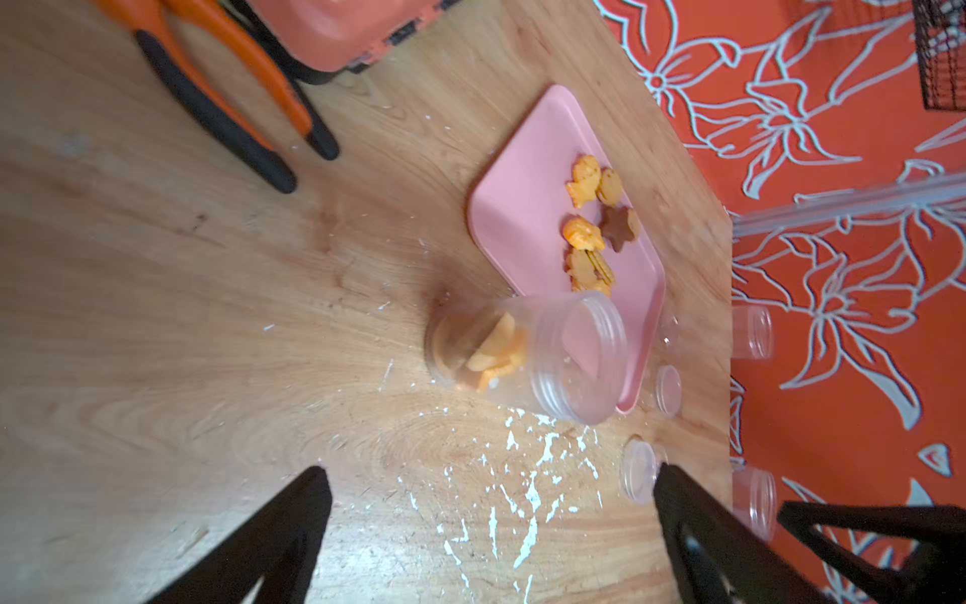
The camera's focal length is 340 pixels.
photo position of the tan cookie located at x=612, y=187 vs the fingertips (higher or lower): Higher
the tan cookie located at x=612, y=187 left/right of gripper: Right
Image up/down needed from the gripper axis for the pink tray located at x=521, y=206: Up
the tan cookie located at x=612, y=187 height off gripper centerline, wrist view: Up by 10 millimetres
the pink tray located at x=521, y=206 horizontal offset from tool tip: Right by 31 millimetres
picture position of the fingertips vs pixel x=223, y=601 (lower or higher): Higher
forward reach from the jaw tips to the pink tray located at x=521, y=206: 260 millimetres
